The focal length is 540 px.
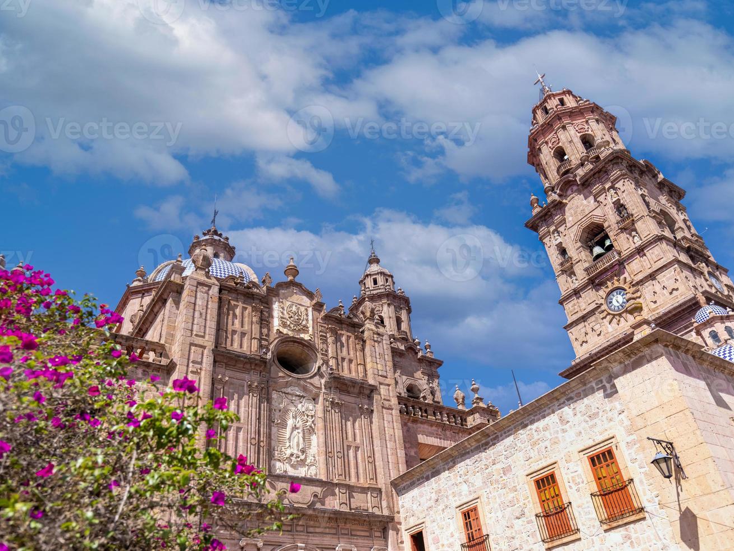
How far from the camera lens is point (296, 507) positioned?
1836cm

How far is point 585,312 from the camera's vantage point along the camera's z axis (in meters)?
40.6

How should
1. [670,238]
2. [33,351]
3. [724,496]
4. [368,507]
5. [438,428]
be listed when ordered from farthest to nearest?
[670,238], [438,428], [368,507], [724,496], [33,351]

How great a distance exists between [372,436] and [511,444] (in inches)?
265

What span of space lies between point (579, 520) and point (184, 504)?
11027 mm

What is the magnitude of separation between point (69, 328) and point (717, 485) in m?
14.5

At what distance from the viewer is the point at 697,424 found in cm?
1323

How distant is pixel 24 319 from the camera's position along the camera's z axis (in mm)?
10305

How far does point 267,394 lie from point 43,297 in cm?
1090

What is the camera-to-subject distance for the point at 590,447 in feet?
49.6

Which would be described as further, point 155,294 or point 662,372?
point 155,294

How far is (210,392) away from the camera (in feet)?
62.7

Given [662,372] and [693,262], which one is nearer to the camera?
[662,372]

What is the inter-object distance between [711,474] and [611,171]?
34.6 meters

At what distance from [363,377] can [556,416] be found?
9535mm

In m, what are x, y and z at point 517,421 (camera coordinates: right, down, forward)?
(4.87, 4.74, 17.64)

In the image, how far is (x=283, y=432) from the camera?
20217mm

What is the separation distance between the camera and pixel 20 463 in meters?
7.66

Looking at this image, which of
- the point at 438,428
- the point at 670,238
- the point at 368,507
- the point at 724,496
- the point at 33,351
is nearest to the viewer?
the point at 33,351

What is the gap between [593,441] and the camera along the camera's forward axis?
15131 mm

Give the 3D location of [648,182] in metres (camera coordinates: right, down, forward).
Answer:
(22.53, -7.45, 43.94)

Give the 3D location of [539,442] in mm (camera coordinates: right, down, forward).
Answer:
(5292, 5110, 16685)

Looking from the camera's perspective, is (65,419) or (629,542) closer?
(65,419)
